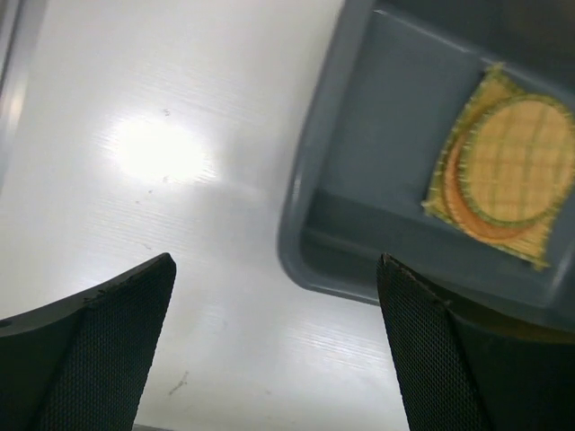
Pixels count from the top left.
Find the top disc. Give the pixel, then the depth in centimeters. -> (x=521, y=162), 47.6 cm
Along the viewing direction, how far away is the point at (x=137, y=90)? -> 41.8 cm
